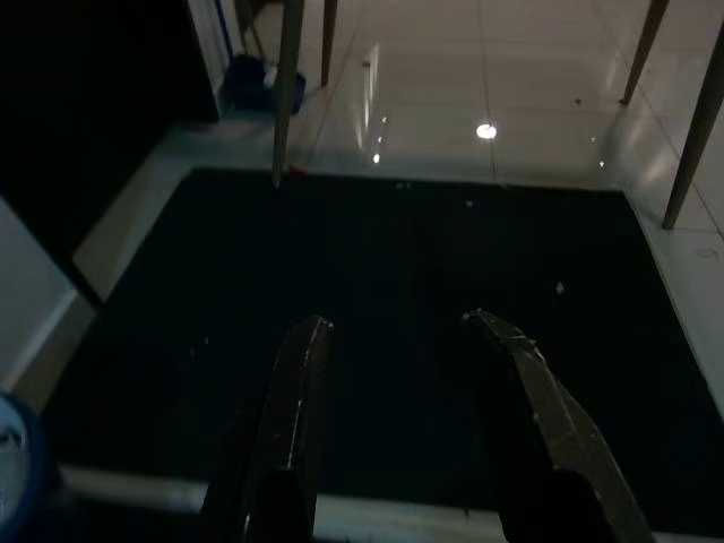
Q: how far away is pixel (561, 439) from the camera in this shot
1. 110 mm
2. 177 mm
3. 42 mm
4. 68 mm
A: 4
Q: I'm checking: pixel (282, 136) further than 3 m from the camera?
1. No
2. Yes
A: 1
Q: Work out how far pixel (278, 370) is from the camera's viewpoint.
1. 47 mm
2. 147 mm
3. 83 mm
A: 3
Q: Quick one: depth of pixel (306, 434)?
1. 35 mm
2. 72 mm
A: 2
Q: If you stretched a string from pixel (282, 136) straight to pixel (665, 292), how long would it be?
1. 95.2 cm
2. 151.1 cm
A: 1
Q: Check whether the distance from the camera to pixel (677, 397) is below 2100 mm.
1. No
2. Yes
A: 2
